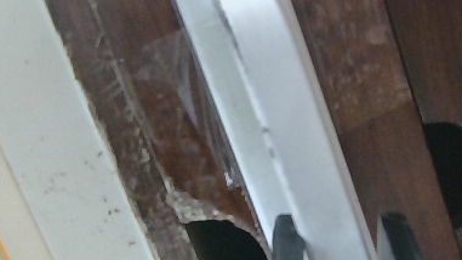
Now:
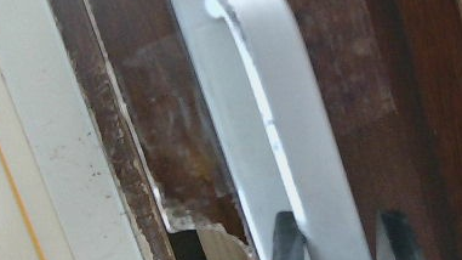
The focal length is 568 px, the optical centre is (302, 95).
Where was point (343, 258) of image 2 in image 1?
moved
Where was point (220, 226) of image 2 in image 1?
moved
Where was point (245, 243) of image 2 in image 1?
moved
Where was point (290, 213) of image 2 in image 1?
moved
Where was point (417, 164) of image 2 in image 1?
out of view
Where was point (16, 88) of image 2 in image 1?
out of view
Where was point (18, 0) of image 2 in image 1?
out of view
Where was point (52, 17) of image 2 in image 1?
out of view
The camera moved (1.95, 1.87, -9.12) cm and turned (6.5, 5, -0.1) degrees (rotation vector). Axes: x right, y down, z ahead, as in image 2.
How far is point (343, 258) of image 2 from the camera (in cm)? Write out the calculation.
In image 1: it moved, so can't triangulate
Depth ~ 13.4 cm
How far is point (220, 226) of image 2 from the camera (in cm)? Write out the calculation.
In image 1: it moved, so can't triangulate
Depth ~ 16.2 cm
